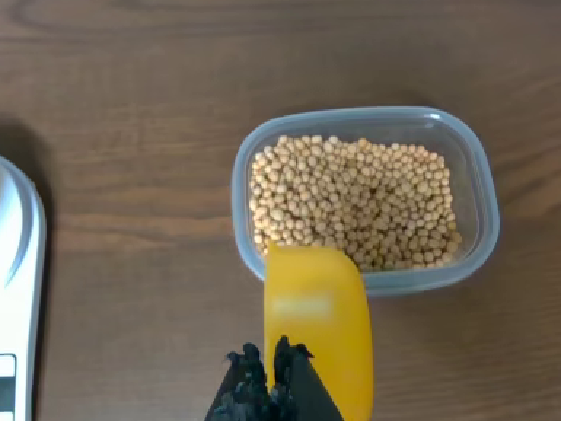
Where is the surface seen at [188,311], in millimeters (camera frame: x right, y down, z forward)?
(-68, 74, 342)

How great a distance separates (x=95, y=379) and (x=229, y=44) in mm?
299

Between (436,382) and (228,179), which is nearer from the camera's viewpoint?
(436,382)

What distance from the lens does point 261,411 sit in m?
0.074

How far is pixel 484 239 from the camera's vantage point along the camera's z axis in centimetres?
28.6

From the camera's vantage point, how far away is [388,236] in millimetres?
318

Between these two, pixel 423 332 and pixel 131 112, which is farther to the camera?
pixel 131 112

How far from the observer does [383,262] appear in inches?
11.97

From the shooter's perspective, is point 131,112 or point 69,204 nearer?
point 69,204

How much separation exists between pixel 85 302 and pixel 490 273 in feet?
0.986

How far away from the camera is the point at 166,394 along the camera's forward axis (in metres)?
0.322

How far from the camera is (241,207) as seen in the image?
11.59 inches

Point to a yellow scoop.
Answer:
[318,321]

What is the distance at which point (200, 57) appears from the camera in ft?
1.379

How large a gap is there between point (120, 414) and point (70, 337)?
0.067 metres

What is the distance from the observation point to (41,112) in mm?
401

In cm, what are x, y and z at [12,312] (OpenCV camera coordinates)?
(-18.9, 7.2, 31.9)

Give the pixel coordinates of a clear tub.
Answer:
[480, 226]

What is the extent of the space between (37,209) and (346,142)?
9.19 inches
